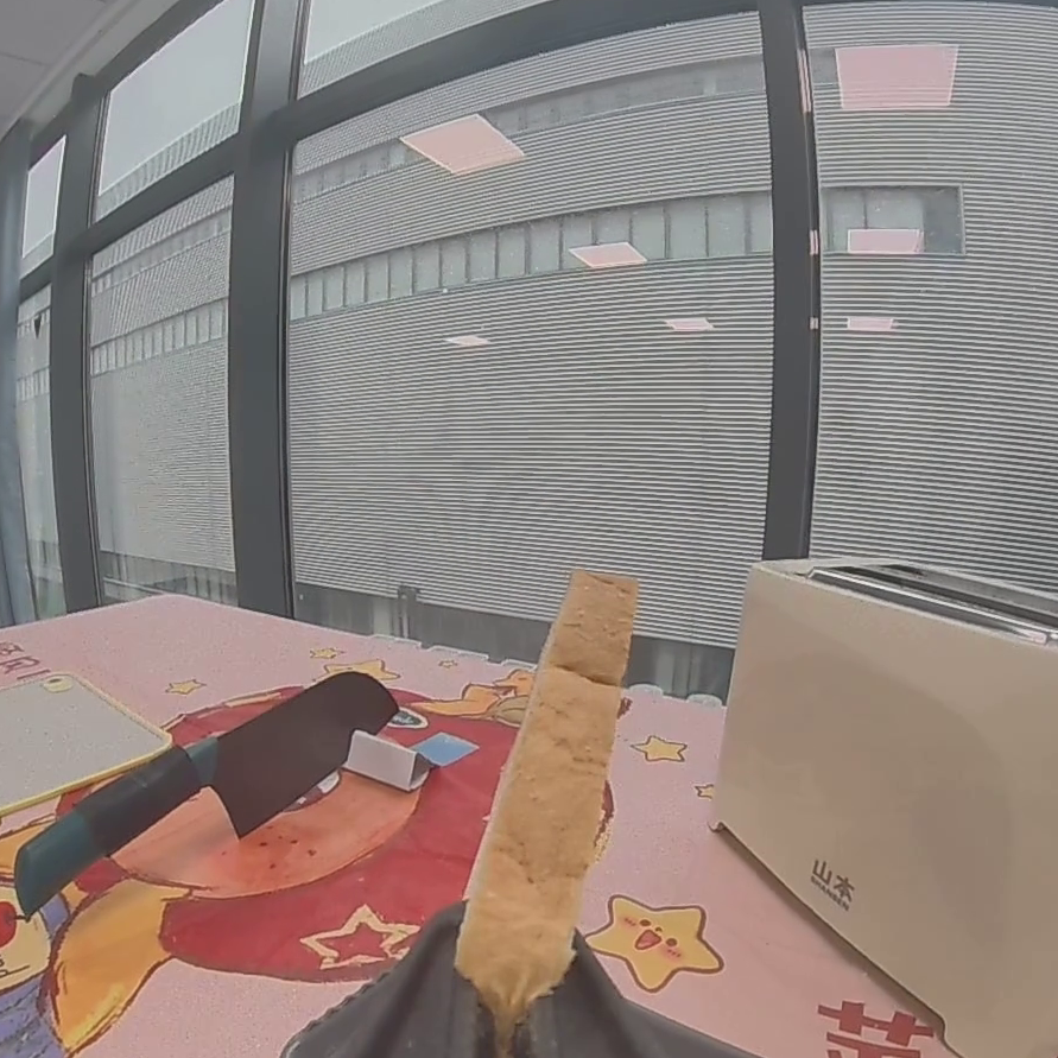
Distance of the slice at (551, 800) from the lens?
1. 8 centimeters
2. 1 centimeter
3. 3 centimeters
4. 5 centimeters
1
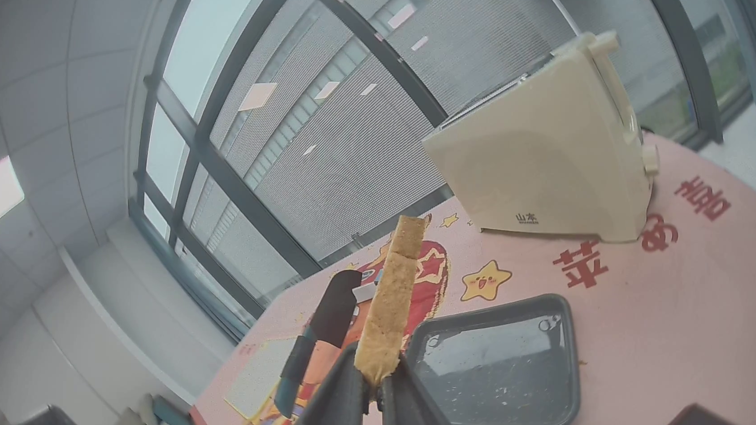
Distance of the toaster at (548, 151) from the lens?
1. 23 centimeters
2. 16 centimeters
2
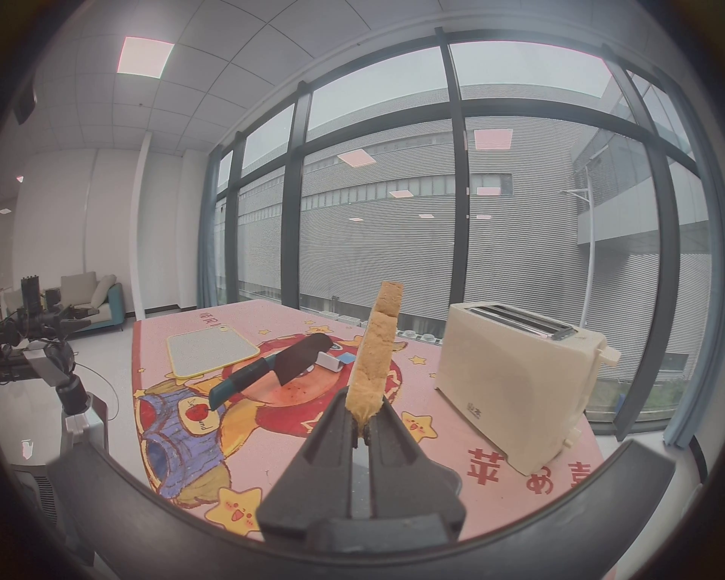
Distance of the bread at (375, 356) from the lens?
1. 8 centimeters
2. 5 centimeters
1
